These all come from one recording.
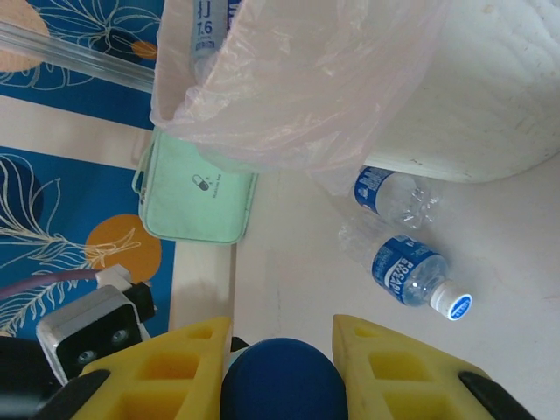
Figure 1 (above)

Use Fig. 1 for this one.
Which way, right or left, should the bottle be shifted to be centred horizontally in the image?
left

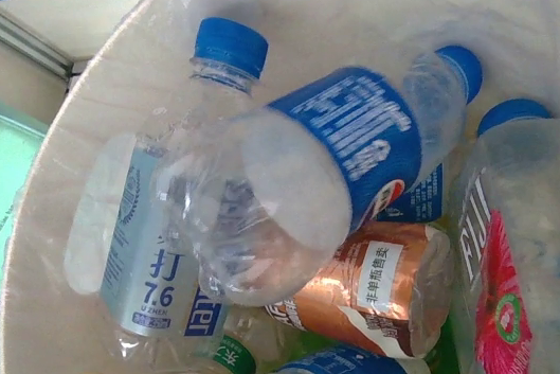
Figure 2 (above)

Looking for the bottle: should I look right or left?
left

